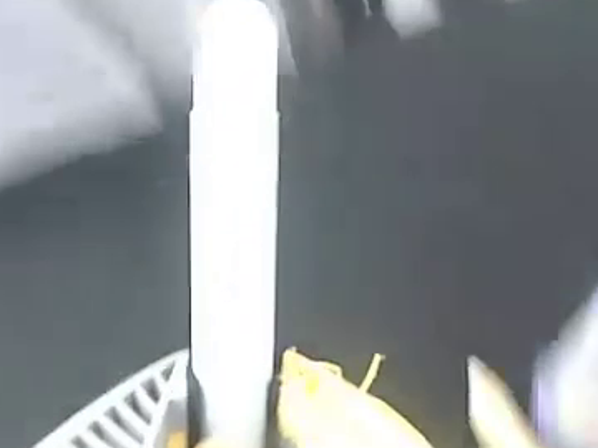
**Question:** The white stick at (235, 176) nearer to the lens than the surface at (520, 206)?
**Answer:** yes

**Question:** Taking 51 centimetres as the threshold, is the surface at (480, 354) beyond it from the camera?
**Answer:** no

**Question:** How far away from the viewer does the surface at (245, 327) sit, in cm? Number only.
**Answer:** 12.4

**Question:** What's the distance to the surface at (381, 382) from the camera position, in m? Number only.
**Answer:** 0.345

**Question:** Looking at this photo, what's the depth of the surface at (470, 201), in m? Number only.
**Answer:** 0.402

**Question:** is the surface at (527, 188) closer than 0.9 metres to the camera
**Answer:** yes

